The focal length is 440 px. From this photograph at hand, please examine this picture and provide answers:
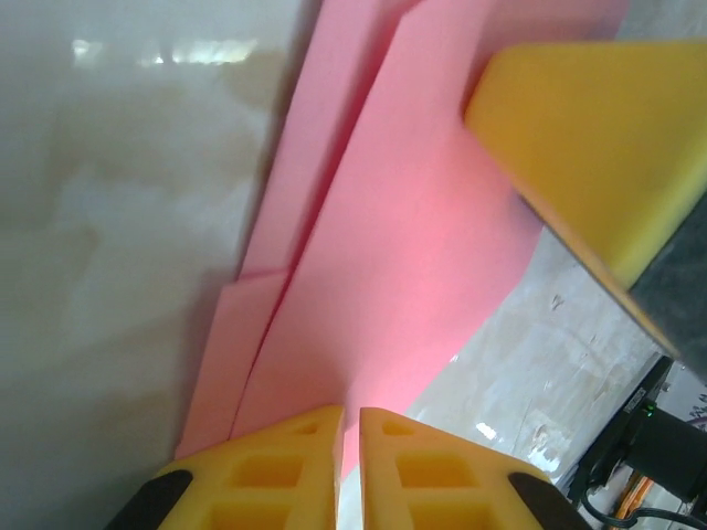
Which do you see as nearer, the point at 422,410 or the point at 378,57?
the point at 378,57

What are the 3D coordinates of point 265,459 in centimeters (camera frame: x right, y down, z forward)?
(-1.3, 3.1, 7.1)

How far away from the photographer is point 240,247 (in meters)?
0.062

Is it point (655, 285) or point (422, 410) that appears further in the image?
point (422, 410)

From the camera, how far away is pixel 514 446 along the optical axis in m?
0.198

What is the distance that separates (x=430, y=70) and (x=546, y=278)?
99 mm

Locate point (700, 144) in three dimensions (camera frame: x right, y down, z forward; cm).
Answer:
(4.0, -1.4, 4.8)

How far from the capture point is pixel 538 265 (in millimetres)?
137

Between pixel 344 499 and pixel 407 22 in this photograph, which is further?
pixel 344 499

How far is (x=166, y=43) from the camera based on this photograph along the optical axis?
4.6 centimetres

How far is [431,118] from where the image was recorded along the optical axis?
75 millimetres

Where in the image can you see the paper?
(409, 254)

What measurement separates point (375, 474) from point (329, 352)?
0.025 meters

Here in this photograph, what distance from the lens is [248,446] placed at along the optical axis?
0.072 meters

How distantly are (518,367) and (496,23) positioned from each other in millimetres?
122

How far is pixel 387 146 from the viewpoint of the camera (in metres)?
0.071

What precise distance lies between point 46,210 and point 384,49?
4.9 centimetres

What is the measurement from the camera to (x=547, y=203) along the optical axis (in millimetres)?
63
